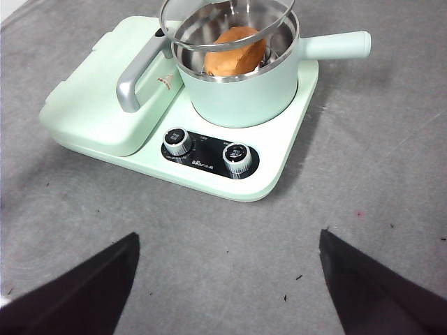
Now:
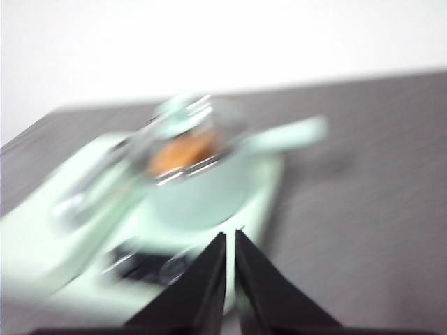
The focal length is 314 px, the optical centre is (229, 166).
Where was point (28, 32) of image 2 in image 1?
out of view
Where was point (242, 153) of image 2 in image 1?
[290, 60]
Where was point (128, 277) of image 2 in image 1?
[176, 160]
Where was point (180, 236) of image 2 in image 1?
[220, 131]
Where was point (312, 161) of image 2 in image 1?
[346, 70]
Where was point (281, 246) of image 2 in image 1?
[306, 148]
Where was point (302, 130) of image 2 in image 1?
[351, 42]
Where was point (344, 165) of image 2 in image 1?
[377, 79]
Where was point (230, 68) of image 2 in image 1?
out of view
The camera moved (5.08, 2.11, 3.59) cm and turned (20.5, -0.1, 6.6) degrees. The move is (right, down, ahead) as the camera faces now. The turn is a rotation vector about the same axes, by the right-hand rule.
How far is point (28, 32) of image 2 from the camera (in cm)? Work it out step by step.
In image 1: out of view, so can't triangulate
Depth: about 88.7 cm
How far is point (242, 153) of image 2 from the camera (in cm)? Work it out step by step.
In image 1: (290, 60)
Lens distortion: small
Corrected for the turn = (290, 60) rotated by (-20.5, 0.1, -6.6) degrees = (282, 170)
Parallax in x = 282 - 242 = 40 px
Pixels from centre = 282 - 229 = 53 px
Depth = (focal length * move right - pixels from centre * move ahead) / parallax = (314 * 5.08 - 53 * 3.59) / 40 = (1595.12 - 190.27) / 40 = 1404.85 / 40 = 35.1 cm
